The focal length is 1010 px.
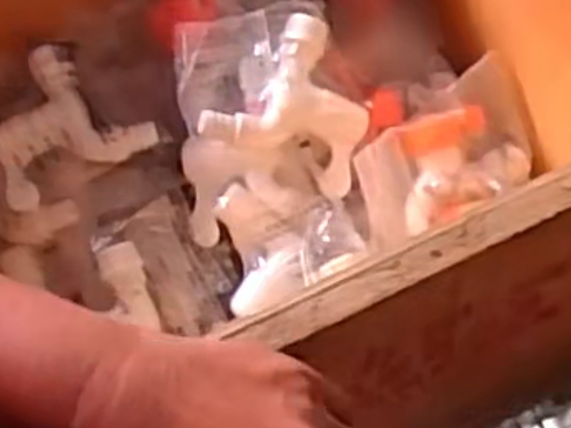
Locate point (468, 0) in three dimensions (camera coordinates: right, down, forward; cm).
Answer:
(12.0, -14.0, 68.7)

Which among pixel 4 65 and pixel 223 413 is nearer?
pixel 223 413

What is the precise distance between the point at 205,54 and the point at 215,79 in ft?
0.054

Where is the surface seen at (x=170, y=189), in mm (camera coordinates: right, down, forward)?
(-73, -16, 646)

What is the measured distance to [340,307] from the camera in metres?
0.421

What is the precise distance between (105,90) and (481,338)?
30.1cm

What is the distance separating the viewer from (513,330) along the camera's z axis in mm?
577

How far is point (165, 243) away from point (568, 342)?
256mm

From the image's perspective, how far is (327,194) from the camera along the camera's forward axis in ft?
2.082

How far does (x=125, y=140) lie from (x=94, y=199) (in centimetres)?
4.2

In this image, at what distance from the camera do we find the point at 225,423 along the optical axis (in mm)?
366

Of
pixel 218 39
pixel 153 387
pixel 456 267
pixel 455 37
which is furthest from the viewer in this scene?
pixel 455 37

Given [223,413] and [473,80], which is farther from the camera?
[473,80]

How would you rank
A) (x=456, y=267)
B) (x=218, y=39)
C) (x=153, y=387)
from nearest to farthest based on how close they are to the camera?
(x=153, y=387), (x=456, y=267), (x=218, y=39)

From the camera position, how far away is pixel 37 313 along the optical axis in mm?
377

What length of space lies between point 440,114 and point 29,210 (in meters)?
0.266

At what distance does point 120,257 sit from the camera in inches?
24.38

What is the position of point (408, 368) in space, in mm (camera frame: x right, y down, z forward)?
(67, 84, 551)

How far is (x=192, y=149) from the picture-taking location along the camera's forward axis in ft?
2.078

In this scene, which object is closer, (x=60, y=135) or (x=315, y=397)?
(x=315, y=397)

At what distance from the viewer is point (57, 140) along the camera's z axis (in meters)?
0.641

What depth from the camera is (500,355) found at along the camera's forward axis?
0.595 m

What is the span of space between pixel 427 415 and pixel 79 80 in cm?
30.7
